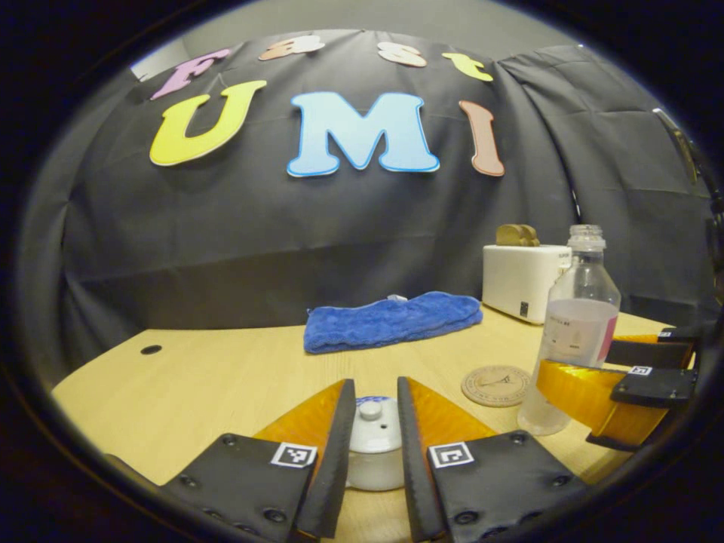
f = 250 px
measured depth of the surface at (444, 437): 67mm
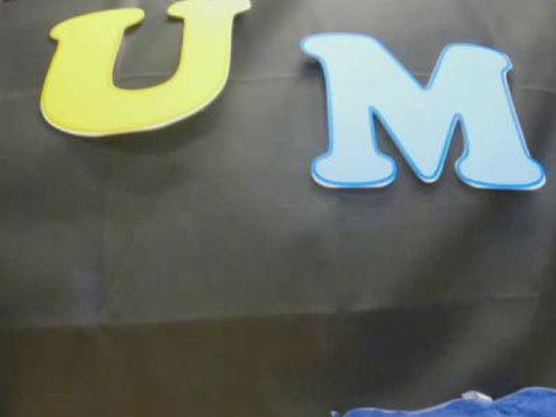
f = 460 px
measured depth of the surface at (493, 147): 679mm
